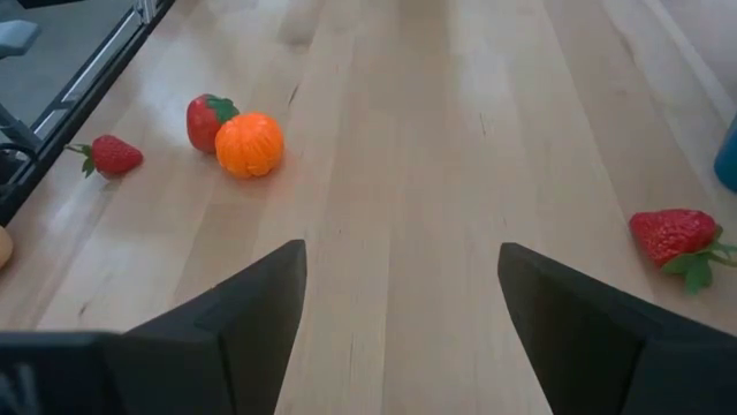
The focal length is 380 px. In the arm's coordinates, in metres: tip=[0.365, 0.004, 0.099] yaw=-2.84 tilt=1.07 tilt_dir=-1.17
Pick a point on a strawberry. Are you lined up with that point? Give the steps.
Strawberry: pixel (676, 234)
Where the gripper would land if it went straight down: (424, 378)
Gap right in the picture ≈ 0.136 m
Gap up in the picture ≈ 0.057 m
Picture right, in the arm's axes = (cos(yaw), sin(yaw)) = (cos(-2.84), sin(-2.84)) = (-0.955, -0.297)
Picture up, in the arm's axes = (-sin(yaw), cos(yaw)) = (0.297, -0.955)
Move = gap right · picture right + gap up · picture up = 0.136 · (-0.955, -0.297) + 0.057 · (0.297, -0.955) = (-0.113, -0.095) m
New position = tip + move = (0.365, 0.004) + (-0.113, -0.095) = (0.252, -0.091) m
Distance to move = √((-0.113)² + (-0.095)²) = 0.148 m
Lined up (within 0.02 m)? 0.148 ≥ 0.02, so no
